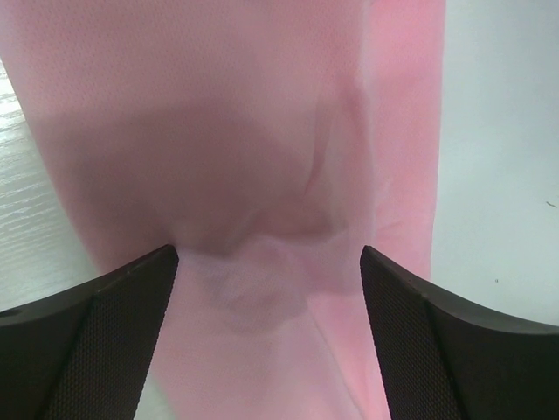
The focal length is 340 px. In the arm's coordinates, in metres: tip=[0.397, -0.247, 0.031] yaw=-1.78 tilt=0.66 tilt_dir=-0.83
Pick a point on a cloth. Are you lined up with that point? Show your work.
Cloth: pixel (263, 131)
Going straight down, the gripper lands at: (254, 238)
Gap right in the picture ≈ 0.005 m
Gap up in the picture ≈ 0.050 m
Picture right, in the arm's axes = (cos(yaw), sin(yaw)) = (cos(-1.78), sin(-1.78)) = (-0.208, -0.978)
Picture up, in the arm's axes = (-sin(yaw), cos(yaw)) = (0.978, -0.208)
Move = gap right × picture right + gap up × picture up = 0.005 × (-0.208, -0.978) + 0.050 × (0.978, -0.208) = (0.048, -0.015) m
Target = tip + move = (0.397, -0.247) + (0.048, -0.015) = (0.445, -0.262) m
Length of the move = √(0.048² + (-0.015)²) = 0.050 m
Lined up (within 0.02 m)? 0.050 ≥ 0.02, so no
